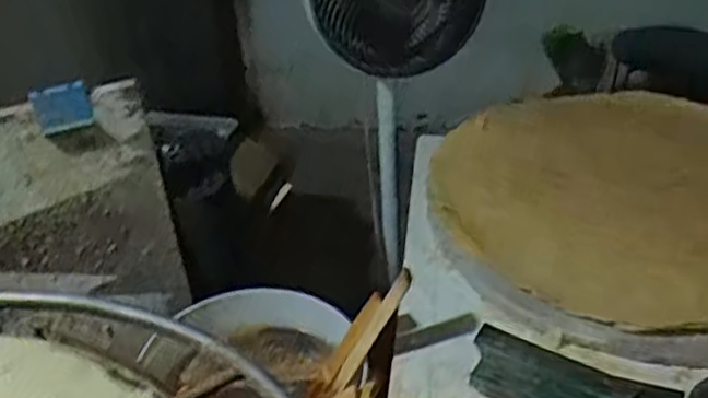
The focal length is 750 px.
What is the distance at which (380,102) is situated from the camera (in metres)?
1.440

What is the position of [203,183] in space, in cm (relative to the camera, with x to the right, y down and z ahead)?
(-22.9, -2.4, 114.7)

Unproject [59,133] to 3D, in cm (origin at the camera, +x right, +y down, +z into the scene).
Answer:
(-38.3, -8.4, 98.0)

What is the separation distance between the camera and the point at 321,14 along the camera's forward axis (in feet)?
3.979

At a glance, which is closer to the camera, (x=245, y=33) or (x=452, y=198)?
(x=452, y=198)

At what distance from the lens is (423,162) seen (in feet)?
4.189

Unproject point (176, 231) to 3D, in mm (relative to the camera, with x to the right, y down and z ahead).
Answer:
(-261, 47, 1108)

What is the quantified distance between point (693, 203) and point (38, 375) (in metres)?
1.015

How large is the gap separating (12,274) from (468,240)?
639mm

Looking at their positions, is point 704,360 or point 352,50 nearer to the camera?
point 704,360

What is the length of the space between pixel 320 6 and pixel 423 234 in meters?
0.396

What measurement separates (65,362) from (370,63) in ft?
2.545

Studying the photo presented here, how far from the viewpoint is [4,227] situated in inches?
38.80

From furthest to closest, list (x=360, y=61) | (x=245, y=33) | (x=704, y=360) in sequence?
(x=245, y=33) > (x=360, y=61) > (x=704, y=360)

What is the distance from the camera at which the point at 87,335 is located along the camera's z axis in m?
1.108

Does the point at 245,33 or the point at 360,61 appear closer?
the point at 360,61

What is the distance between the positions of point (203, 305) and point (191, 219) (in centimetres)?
18.0

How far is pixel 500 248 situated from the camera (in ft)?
3.632

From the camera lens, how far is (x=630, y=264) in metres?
1.055

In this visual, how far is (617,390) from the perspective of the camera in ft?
2.866

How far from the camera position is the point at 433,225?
45.18 inches

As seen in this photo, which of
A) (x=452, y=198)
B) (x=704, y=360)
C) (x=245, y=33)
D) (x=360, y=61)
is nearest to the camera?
(x=704, y=360)

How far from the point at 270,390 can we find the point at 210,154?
562 mm
